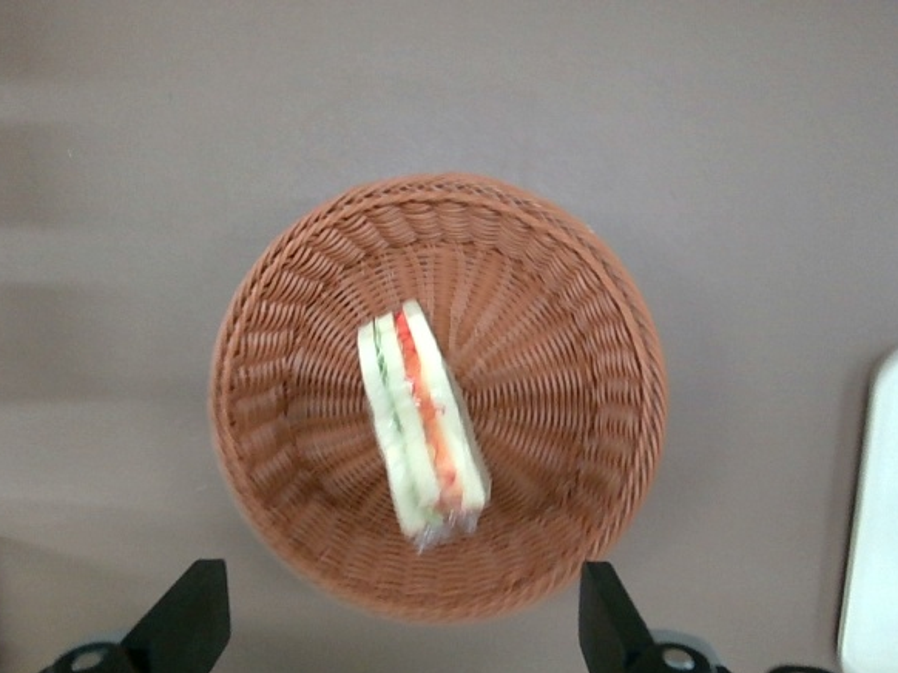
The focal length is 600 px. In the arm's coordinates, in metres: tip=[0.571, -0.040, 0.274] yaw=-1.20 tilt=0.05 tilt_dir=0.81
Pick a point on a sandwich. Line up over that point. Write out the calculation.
Sandwich: at (421, 429)
Going straight down, the gripper lands at: (436, 434)
Gap right in the image ≈ -0.009 m
Gap up in the image ≈ 0.001 m
Image right, in the arm's axes = (cos(yaw), sin(yaw)) = (cos(-1.20), sin(-1.20)) = (0.362, -0.932)
Image up, in the arm's axes = (-sin(yaw), cos(yaw)) = (0.932, 0.362)
Move = gap right * image right + gap up * image up = -0.009 * (0.362, -0.932) + 0.001 * (0.932, 0.362) = (-0.002, 0.009) m
Goal = tip + move = (0.571, -0.040) + (-0.002, 0.009) = (0.569, -0.031) m
Length of the move = sqrt((-0.002)^2 + 0.009^2) = 0.009 m
Lined up already (within 0.02 m)? 0.009 < 0.02, so yes
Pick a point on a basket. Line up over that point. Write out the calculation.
Basket: at (573, 332)
Going straight down, the gripper lands at: (436, 434)
Gap right in the image ≈ 0.092 m
Gap up in the image ≈ 0.051 m
Image right, in the arm's axes = (cos(yaw), sin(yaw)) = (cos(-1.20), sin(-1.20)) = (0.362, -0.932)
Image up, in the arm's axes = (-sin(yaw), cos(yaw)) = (0.932, 0.362)
Move = gap right * image right + gap up * image up = 0.092 * (0.362, -0.932) + 0.051 * (0.932, 0.362) = (0.081, -0.067) m
Goal = tip + move = (0.571, -0.040) + (0.081, -0.067) = (0.652, -0.107) m
Length of the move = sqrt(0.081^2 + (-0.067)^2) = 0.105 m
Lined up already (within 0.02 m)? 0.105 >= 0.02, so no
